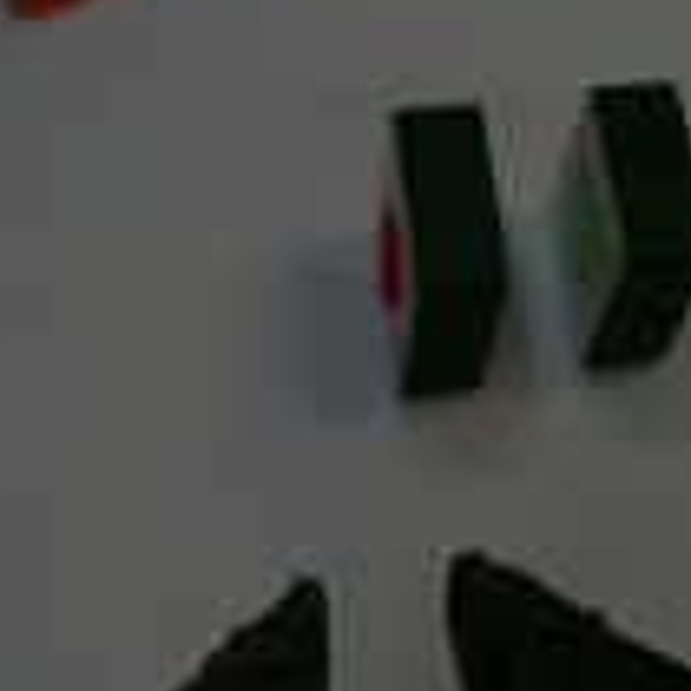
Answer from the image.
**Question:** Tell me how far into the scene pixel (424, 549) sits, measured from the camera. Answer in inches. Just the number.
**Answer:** 8.8

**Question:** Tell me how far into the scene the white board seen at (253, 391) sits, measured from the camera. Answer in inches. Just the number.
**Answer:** 9.3

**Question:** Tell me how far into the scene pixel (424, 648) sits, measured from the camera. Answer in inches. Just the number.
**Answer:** 8.4

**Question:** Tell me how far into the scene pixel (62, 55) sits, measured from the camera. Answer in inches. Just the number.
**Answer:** 10.6

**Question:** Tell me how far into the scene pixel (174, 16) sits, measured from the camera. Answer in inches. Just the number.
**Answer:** 10.8

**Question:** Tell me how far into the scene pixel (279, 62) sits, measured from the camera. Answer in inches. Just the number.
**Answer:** 10.6

